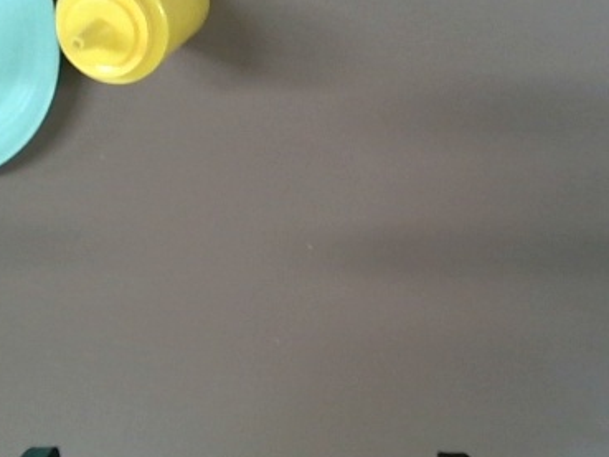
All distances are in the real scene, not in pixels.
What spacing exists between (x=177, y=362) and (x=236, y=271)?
0.095 meters

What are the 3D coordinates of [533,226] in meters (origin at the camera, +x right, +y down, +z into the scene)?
(0.161, -0.001, 0.449)

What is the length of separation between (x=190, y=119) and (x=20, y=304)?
0.199 m

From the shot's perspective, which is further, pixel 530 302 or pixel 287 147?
pixel 530 302

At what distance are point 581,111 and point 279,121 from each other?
0.196 m

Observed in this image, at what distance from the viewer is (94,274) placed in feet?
1.533

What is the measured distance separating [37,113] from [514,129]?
1.001 feet

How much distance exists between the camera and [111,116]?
0.419 m

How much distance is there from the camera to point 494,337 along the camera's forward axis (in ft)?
1.598

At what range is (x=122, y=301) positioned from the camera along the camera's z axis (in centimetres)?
47.6

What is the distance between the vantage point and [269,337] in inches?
19.22

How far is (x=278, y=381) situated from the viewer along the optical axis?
505mm

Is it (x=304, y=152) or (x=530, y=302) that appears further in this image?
(x=530, y=302)

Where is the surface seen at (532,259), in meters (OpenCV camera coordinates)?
(0.163, 0.023, 0.460)

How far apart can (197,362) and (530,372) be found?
261 mm

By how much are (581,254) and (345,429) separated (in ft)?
0.754

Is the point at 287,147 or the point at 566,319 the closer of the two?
the point at 287,147

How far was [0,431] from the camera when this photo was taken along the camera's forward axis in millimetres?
527

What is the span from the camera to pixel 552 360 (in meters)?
0.495

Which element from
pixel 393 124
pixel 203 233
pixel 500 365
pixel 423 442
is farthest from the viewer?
pixel 423 442

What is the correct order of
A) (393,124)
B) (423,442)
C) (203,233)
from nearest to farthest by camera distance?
(393,124), (203,233), (423,442)

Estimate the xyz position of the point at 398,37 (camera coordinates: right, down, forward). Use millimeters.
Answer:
(58, -118, 396)

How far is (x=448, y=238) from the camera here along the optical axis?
45.3cm
